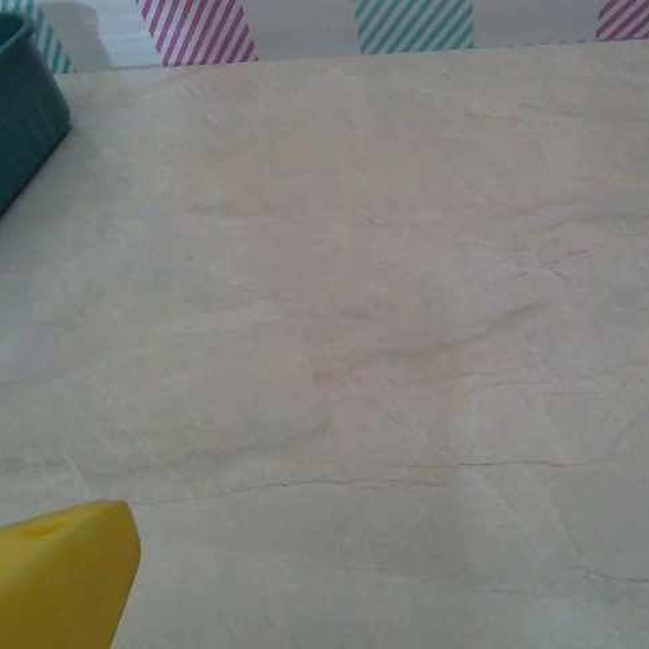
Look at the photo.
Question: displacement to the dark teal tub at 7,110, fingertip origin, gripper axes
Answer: Left: 228mm, then up: 50mm, then forward: 263mm.

